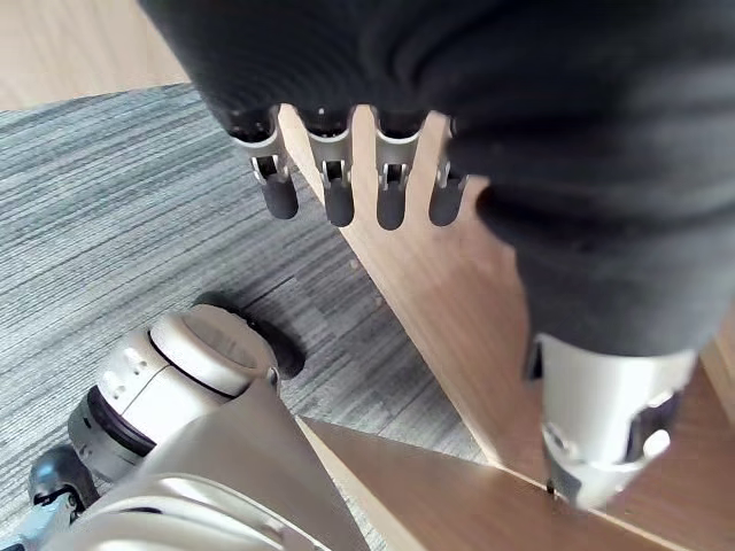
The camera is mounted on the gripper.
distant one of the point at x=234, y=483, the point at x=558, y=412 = The point at x=234, y=483
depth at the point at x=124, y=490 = 0.172 m
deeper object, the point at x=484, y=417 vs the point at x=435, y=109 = The point at x=484, y=417
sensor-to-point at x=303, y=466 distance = 0.217 m
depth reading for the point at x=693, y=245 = 0.040 m
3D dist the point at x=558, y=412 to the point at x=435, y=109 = 0.057 m
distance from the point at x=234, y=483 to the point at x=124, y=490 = 0.052 m
